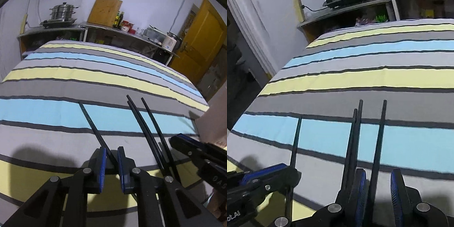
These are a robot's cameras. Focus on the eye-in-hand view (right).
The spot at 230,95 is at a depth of 277cm.
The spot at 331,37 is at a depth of 49cm.
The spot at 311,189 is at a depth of 16cm.
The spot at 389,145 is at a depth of 15cm.
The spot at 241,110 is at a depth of 228cm.
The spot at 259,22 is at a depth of 100cm.
